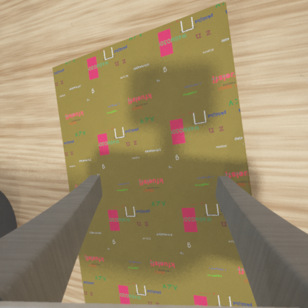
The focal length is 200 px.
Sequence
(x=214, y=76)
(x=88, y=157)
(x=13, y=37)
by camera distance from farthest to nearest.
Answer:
(x=13, y=37) → (x=88, y=157) → (x=214, y=76)

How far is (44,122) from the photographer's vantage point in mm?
192

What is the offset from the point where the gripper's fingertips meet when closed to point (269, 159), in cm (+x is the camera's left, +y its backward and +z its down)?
(-7.1, -0.5, -1.6)

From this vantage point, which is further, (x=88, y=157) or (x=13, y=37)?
(x=13, y=37)

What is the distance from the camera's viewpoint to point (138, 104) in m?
0.14

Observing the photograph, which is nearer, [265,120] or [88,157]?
[265,120]

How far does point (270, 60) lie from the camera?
122 mm

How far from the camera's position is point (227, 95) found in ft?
0.40

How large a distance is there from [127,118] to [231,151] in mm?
77

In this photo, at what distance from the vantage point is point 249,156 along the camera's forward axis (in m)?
0.13

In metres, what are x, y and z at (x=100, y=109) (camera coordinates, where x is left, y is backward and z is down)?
(0.042, -0.155, -0.035)

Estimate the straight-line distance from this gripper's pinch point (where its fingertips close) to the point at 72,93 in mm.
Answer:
108

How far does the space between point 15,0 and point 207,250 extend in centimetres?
28.7

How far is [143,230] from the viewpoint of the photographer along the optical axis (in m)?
0.15

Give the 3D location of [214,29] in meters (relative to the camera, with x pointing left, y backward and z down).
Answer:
(-0.037, -0.122, -0.077)

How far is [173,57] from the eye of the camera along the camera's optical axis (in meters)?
0.13

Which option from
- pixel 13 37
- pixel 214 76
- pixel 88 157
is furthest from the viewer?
pixel 13 37

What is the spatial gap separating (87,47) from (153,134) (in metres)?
0.10

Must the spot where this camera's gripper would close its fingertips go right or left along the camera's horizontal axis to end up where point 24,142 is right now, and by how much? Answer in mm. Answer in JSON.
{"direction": "left", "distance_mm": 137}

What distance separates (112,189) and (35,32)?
0.559ft

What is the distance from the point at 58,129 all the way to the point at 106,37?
0.09 meters

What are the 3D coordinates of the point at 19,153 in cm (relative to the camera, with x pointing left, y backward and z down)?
(14.1, -20.6, -0.1)

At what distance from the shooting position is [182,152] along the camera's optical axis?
0.13m

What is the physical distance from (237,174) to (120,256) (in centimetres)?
11.0

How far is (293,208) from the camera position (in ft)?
0.40
